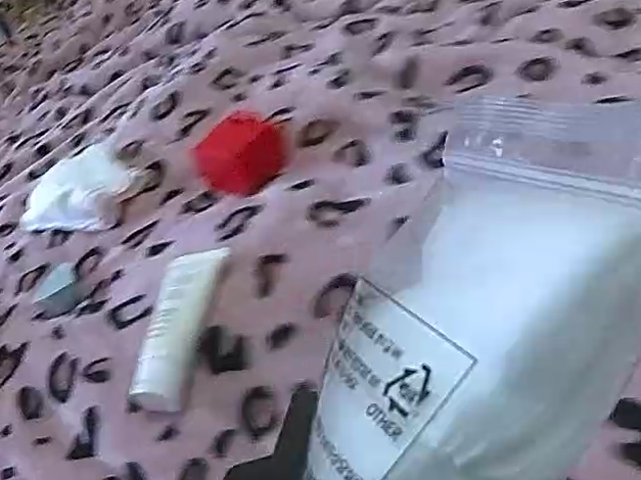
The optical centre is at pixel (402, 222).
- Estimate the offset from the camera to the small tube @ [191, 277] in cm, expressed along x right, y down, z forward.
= (-12.2, 2.1, 37.0)
